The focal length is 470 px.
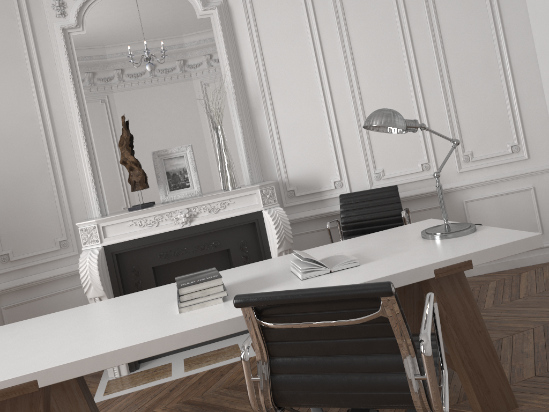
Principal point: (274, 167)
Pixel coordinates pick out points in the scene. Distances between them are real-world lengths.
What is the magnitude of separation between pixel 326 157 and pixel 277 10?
1333 mm

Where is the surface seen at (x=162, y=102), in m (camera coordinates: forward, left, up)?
(3.93, 0.93, 0.54)

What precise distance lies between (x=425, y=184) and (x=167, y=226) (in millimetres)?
2177

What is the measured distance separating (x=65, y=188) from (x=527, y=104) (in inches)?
152

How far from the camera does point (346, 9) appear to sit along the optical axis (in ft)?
13.3

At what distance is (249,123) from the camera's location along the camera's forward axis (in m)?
4.09

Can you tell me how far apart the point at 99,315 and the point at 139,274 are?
1381 mm

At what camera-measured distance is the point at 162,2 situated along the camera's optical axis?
3.95m

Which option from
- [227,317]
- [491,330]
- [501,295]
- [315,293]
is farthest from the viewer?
[501,295]

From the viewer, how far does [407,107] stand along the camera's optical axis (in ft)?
13.3

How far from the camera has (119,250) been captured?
11.3 feet

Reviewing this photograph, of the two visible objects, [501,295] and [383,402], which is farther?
[501,295]

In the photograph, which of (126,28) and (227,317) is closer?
(227,317)

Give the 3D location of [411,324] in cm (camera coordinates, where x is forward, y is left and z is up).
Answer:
(235, -68, -78)

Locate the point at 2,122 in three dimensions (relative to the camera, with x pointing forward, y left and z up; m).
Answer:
(3.59, 2.06, 0.34)

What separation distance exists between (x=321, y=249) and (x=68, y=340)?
1371 millimetres

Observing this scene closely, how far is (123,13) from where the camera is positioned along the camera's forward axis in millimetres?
3881

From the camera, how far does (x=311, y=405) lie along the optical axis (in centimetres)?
145

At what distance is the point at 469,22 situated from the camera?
4003 mm

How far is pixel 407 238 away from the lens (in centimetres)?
252

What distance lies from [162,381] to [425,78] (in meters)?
3.11

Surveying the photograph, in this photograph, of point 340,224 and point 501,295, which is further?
point 340,224

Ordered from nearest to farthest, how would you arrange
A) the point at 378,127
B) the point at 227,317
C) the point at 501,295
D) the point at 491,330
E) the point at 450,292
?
the point at 227,317 → the point at 450,292 → the point at 378,127 → the point at 491,330 → the point at 501,295
